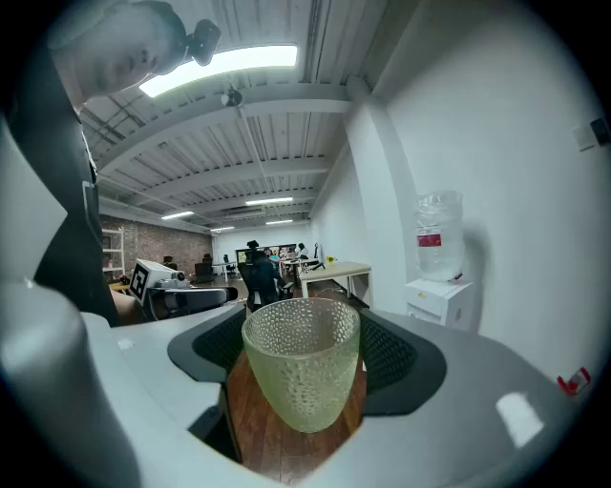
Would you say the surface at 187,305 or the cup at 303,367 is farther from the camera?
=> The surface at 187,305.
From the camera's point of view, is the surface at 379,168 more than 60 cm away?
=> Yes.
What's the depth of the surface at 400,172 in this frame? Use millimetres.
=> The surface at 400,172 sits about 1025 mm away.
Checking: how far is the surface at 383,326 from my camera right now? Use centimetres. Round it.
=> That's 6 cm.
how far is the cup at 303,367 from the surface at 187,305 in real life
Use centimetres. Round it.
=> I'd say 19 cm.
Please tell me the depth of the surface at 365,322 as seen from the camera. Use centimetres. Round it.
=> Looks like 8 cm.
